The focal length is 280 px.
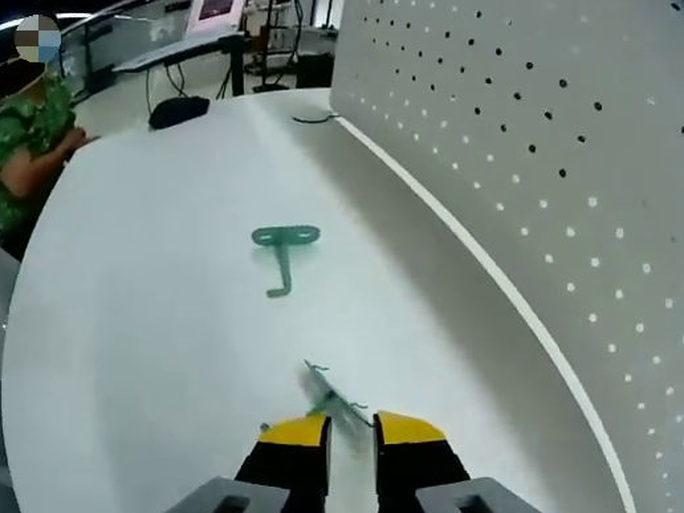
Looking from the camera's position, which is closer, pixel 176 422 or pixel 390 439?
pixel 390 439

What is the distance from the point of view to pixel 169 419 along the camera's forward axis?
106 mm

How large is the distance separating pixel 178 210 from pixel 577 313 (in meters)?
0.312

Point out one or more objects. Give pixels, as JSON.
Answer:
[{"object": "small green wire hook", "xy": [334, 397]}]

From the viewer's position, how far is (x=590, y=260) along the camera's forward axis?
11.9cm

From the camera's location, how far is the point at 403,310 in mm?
168

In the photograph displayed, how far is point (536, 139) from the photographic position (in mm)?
135

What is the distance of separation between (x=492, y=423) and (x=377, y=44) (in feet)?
1.130

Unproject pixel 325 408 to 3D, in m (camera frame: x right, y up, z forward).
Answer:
(-0.009, -0.075, 0.124)

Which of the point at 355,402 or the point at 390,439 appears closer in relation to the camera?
the point at 390,439

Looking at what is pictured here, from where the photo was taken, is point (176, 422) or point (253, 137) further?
point (253, 137)

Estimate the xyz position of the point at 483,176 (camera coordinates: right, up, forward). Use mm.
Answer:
(104, 62, 185)

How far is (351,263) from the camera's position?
189 mm

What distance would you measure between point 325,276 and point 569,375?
195 mm

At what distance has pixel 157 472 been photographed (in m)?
0.084

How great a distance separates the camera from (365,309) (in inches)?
6.53

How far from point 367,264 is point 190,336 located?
12.3 cm

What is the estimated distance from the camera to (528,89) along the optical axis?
4.90 inches
